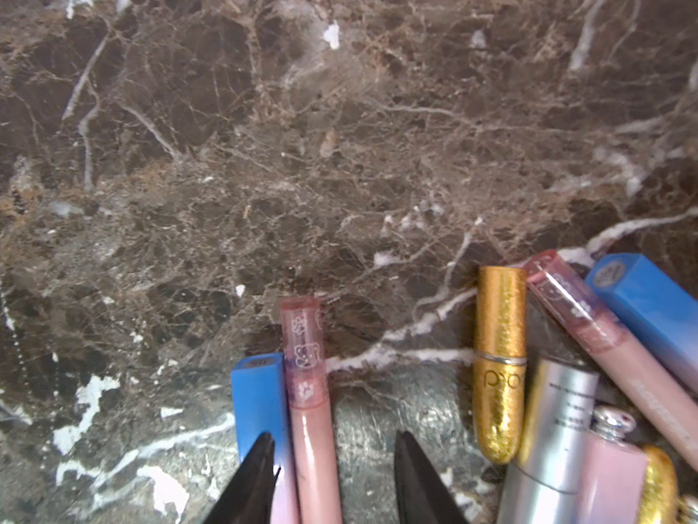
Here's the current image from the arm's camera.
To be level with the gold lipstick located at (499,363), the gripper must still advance 0.03m.
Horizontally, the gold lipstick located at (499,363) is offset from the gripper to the right.
